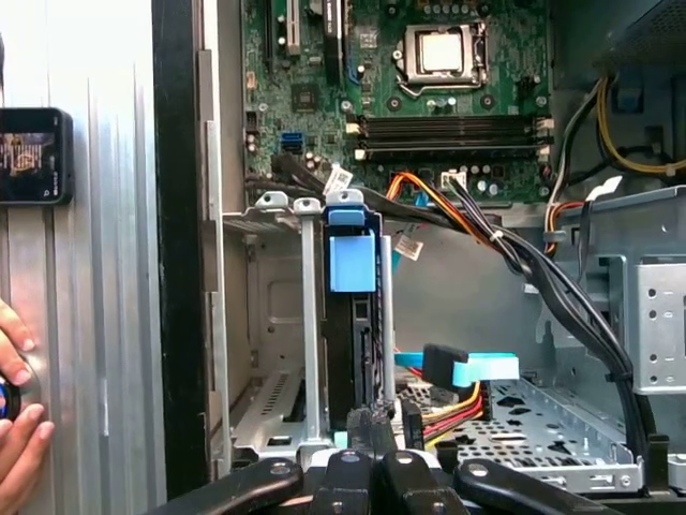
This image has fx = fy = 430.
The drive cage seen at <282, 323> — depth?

35.2 cm.

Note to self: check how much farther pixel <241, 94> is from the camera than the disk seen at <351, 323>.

I'd say 13.0 cm.

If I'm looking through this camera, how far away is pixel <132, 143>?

It's 35.5 cm away.

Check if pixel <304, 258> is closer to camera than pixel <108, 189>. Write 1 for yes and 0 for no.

1

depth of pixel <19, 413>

Its depth is about 34.0 cm.

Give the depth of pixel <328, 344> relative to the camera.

Close to 20.3 cm.

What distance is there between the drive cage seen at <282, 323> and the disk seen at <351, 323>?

Best guess: 15.9 cm.

